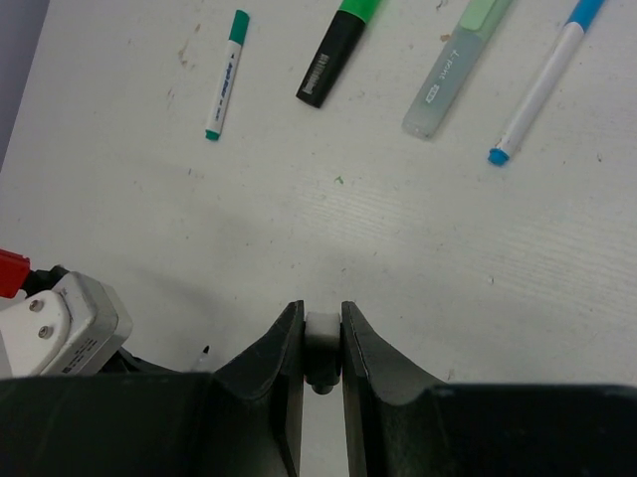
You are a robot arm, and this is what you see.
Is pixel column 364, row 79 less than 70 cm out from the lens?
Yes
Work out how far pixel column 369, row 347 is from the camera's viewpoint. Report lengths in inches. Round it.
Approximately 4 in
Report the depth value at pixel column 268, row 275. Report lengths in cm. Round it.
Approximately 32 cm
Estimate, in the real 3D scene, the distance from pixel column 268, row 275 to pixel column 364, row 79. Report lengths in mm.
Approximately 172 mm
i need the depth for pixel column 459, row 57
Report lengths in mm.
Approximately 259 mm
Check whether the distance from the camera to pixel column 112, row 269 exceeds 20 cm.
Yes
